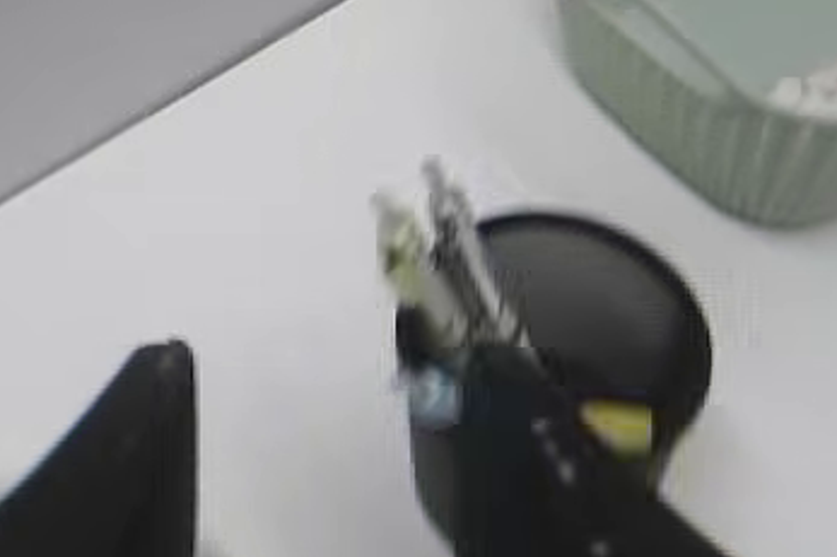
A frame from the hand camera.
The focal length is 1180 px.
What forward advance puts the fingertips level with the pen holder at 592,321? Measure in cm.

19 centimetres

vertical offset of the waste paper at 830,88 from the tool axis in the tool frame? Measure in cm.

7 centimetres down

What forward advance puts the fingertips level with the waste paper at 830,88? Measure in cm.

32 centimetres

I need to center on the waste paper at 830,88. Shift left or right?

right

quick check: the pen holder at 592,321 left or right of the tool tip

right

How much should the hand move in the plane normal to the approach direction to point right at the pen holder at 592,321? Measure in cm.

8 centimetres right, then 10 centimetres down

